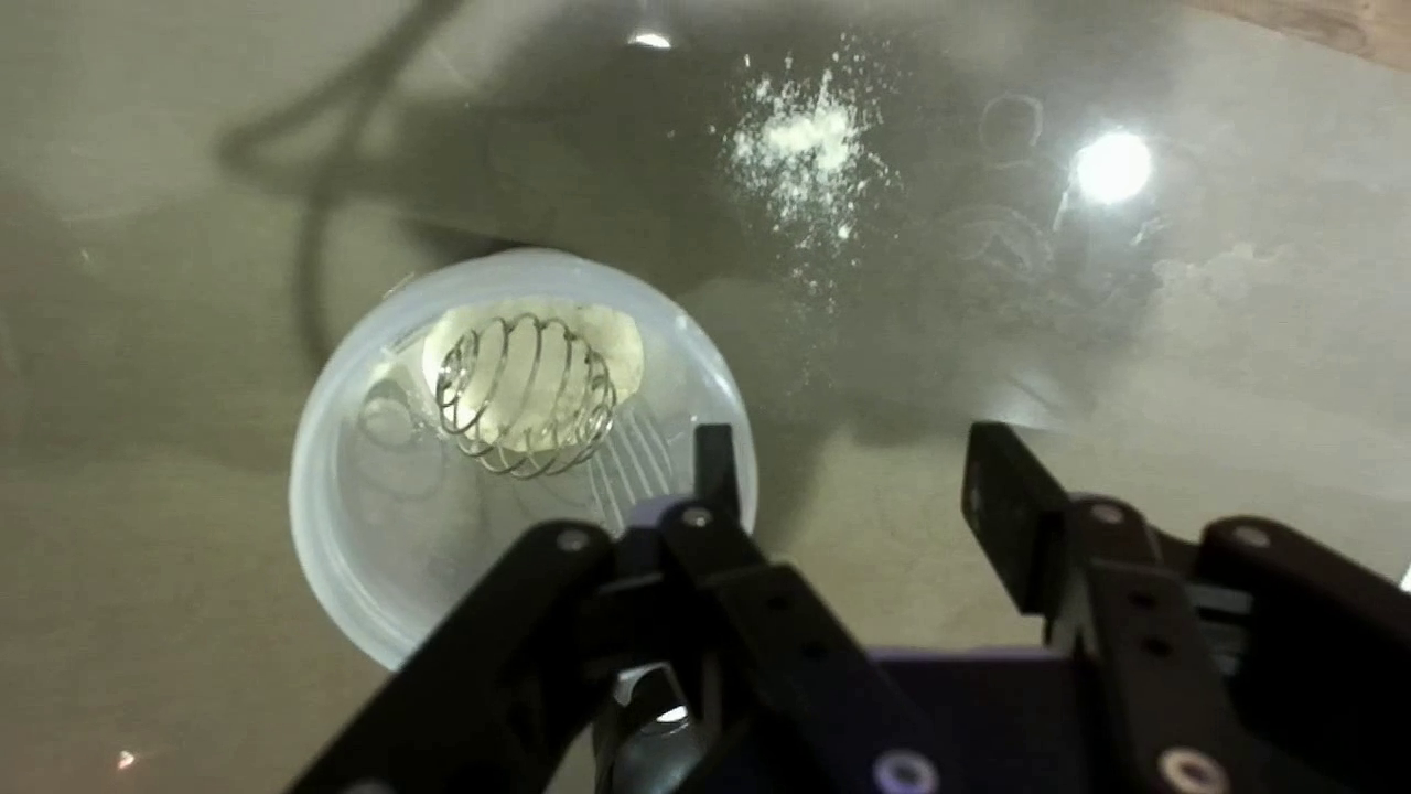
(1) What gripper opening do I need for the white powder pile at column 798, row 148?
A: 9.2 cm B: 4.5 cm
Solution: B
